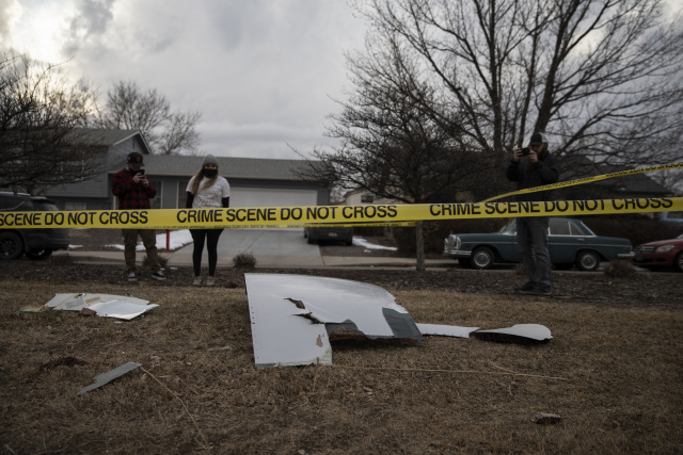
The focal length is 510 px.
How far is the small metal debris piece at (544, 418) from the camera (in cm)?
211.5
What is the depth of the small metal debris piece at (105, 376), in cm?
243.5
